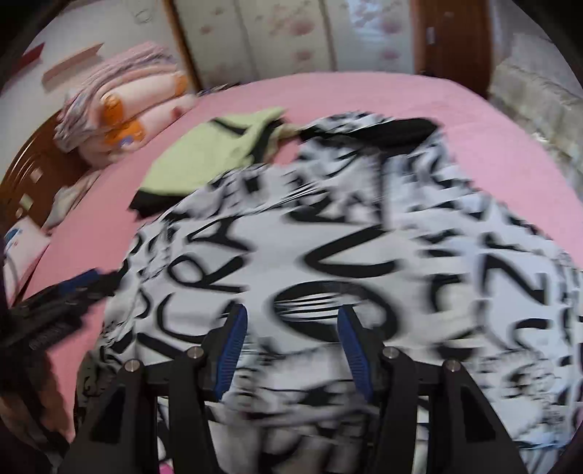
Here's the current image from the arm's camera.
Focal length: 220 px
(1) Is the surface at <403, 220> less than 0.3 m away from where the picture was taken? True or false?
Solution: True
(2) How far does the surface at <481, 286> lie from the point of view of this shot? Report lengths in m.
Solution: About 0.157 m
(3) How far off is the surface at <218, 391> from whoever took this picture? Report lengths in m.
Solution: About 0.063 m
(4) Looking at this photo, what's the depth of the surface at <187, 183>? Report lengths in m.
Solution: About 0.325 m
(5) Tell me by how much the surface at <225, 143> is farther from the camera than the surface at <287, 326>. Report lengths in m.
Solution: About 0.214 m
